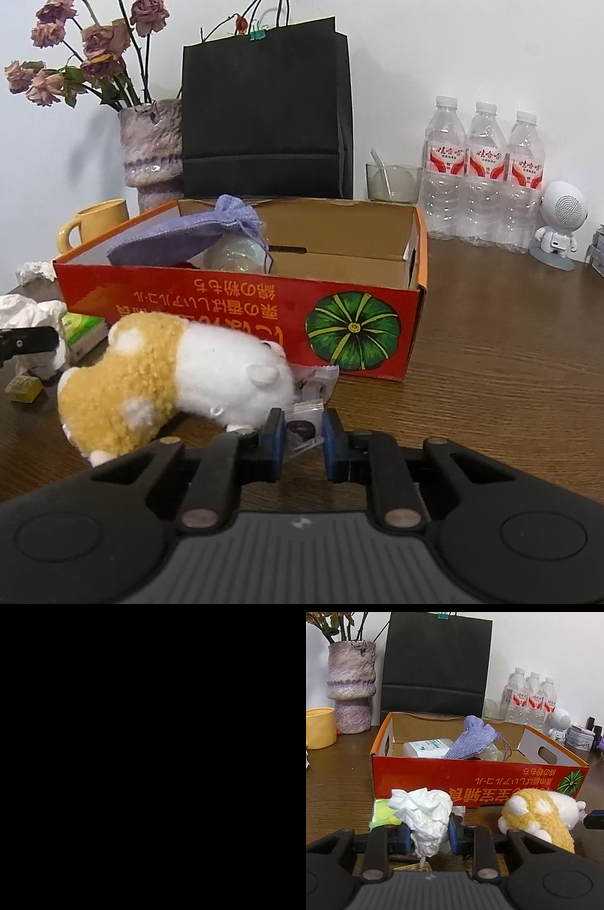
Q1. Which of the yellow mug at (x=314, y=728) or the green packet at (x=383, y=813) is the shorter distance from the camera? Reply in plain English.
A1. The green packet is nearer the lens.

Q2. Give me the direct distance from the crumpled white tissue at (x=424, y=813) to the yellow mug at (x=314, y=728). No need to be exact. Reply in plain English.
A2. I'd say 35cm.

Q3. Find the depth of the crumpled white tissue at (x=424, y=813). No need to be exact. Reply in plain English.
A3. Approximately 12cm.

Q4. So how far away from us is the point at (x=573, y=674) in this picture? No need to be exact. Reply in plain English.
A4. Close to 62cm.

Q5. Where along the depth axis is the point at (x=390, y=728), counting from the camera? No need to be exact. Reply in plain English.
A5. Roughly 36cm from the viewpoint.

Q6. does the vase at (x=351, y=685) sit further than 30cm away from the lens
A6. yes

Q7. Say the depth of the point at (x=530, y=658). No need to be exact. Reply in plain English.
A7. I'd say 57cm.

